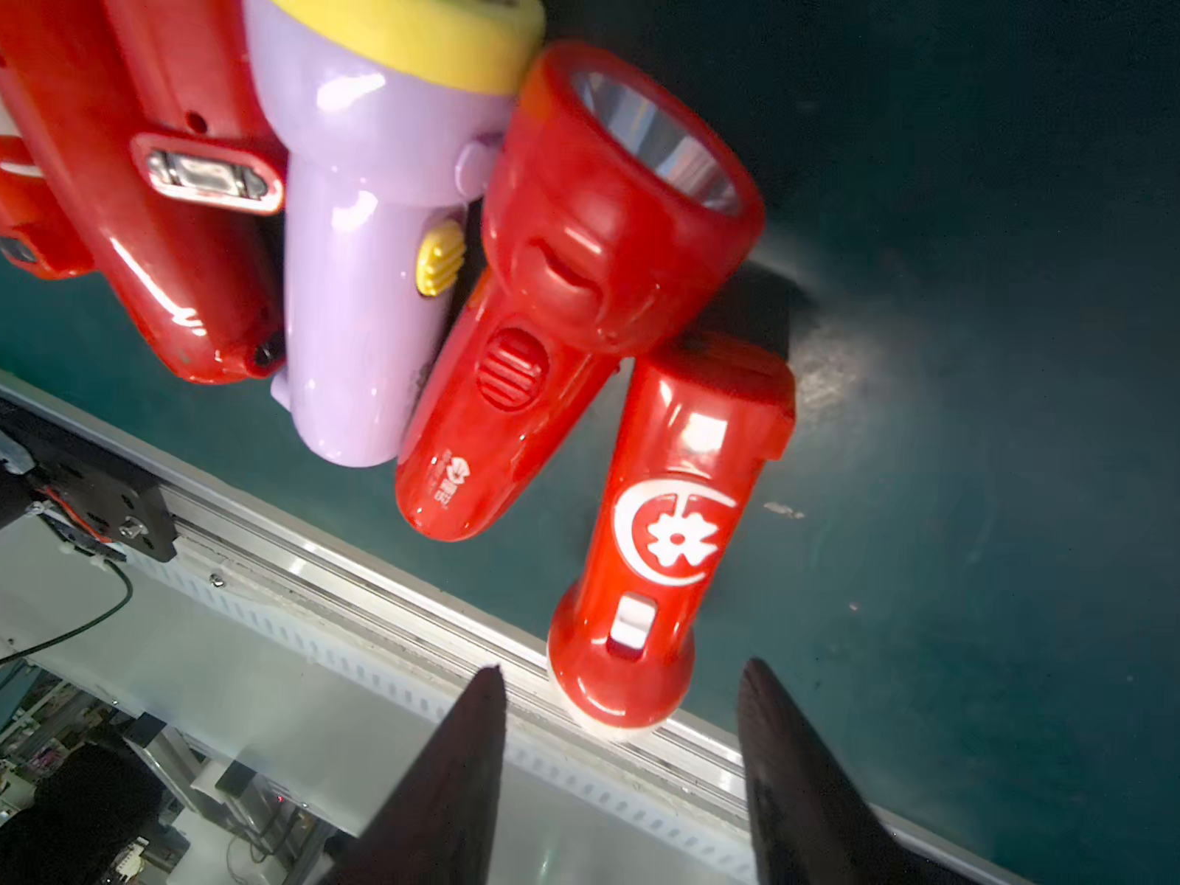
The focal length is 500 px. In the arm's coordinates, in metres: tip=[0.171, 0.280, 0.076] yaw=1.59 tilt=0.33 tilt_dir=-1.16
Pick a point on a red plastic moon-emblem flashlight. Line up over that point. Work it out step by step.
Red plastic moon-emblem flashlight: pixel (675, 521)
Where the gripper would land: (667, 570)
Offset right in the image ≈ 0.000 m
Offset up in the image ≈ 0.014 m
Image right, in the arm's axes = (cos(yaw), sin(yaw)) = (cos(1.59), sin(1.59)) = (-0.019, 1.000)
Image up, in the arm's axes = (-sin(yaw), cos(yaw)) = (-1.000, -0.019)
Move = offset right × image right + offset up × image up = 0.000 × (-0.019, 1.000) + 0.014 × (-1.000, -0.019) = (-0.014, 0.000) m
Goal = tip + move = (0.171, 0.280) + (-0.014, 0.000) = (0.157, 0.280) m
Distance to move = √((-0.014)² + 0.000²) = 0.014 m
Lined up before the move (within 0.02 m)? 0.014 < 0.02, so yes
